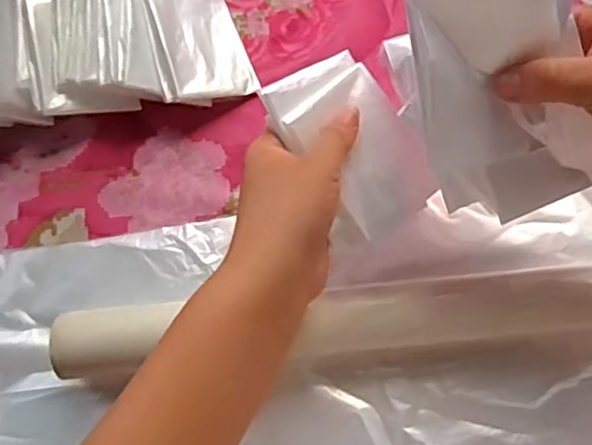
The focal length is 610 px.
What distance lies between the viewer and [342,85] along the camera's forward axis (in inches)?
13.49

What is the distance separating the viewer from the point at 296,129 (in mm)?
324

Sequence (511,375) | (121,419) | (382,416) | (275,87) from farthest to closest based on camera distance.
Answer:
(511,375) > (382,416) > (275,87) > (121,419)

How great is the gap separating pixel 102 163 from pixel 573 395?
0.341 meters

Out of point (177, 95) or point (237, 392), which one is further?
point (177, 95)

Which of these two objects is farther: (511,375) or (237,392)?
(511,375)

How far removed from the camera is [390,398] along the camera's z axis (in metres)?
0.372

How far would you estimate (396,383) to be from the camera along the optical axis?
37.4 centimetres

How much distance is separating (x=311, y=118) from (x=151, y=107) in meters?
0.156

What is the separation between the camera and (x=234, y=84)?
43.2 cm

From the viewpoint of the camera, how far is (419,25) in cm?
27.7

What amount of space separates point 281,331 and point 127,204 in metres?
0.182

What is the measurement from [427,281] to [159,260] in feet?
0.562

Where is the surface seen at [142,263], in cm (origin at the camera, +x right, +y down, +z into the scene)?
(-9.8, 2.7, 40.1)

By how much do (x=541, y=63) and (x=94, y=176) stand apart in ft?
0.978

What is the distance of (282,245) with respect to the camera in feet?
0.937

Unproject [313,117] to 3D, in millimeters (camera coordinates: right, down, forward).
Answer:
(9, -57, 331)

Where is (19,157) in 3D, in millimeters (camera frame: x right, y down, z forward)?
(-190, -45, 434)

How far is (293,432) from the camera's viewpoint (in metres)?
0.371

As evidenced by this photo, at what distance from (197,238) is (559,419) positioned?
251mm

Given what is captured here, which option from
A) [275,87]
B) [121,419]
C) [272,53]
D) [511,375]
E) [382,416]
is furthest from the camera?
[272,53]

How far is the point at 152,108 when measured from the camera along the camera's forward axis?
0.437m
